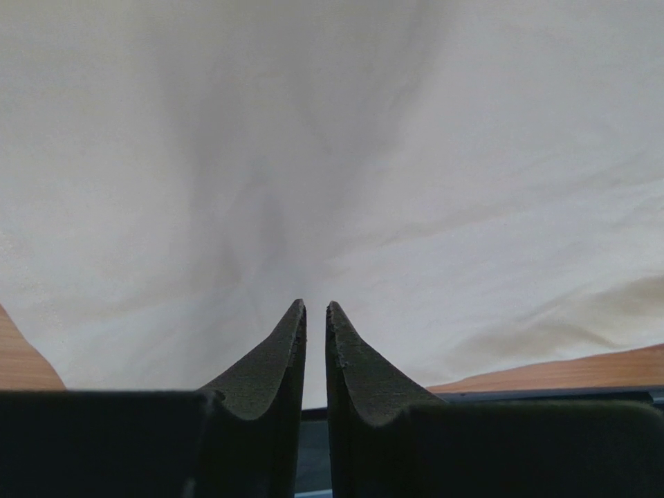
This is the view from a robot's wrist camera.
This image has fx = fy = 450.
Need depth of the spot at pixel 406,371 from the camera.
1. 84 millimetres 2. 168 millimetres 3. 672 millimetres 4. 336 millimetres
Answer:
4.
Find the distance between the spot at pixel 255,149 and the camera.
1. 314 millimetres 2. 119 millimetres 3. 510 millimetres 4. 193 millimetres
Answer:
4.
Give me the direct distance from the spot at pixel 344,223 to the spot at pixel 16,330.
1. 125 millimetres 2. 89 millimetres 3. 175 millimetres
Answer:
3.
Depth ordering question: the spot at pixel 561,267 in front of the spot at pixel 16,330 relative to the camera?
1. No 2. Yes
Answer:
1.
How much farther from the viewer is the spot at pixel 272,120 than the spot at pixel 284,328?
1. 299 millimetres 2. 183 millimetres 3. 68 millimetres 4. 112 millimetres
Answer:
3.
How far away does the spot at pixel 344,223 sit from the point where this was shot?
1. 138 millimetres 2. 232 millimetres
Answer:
2.
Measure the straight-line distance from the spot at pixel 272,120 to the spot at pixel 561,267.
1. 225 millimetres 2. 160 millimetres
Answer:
1.
